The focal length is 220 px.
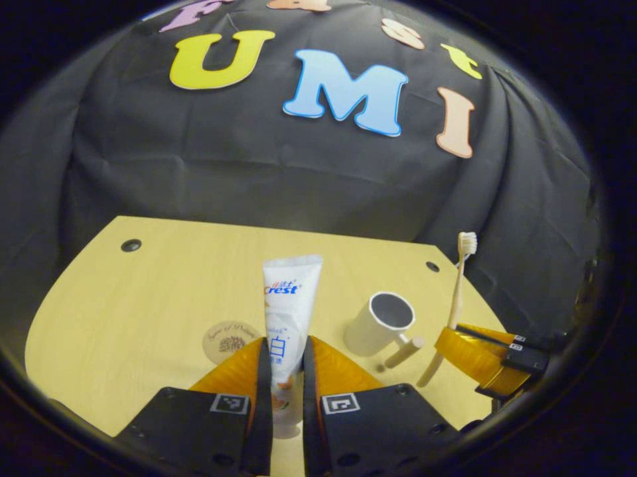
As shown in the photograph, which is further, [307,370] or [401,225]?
[401,225]

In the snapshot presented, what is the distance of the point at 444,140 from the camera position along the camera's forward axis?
0.728 metres

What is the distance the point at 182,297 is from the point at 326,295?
1.037 feet

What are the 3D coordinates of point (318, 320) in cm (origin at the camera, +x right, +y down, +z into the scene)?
(0.4, 18.9, 40.0)

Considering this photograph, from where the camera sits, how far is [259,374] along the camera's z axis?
0.276ft

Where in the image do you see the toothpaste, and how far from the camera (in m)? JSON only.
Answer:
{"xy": [289, 311], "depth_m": 0.110}

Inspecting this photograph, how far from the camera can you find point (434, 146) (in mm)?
754

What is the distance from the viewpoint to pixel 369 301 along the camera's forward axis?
327 millimetres

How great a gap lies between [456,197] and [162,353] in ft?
4.102

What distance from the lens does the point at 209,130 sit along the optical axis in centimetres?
56.1

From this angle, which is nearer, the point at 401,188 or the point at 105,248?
the point at 105,248

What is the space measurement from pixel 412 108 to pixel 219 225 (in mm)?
906

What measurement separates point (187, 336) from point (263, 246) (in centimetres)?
36.8

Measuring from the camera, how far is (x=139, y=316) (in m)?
0.260

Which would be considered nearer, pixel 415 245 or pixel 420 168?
pixel 420 168

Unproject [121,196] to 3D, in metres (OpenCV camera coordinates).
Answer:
(-0.764, -0.202, 0.553)

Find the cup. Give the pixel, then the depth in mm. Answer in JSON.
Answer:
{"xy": [380, 322], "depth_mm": 285}

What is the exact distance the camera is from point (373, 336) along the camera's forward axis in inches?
11.89

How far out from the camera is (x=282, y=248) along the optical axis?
61.1 centimetres
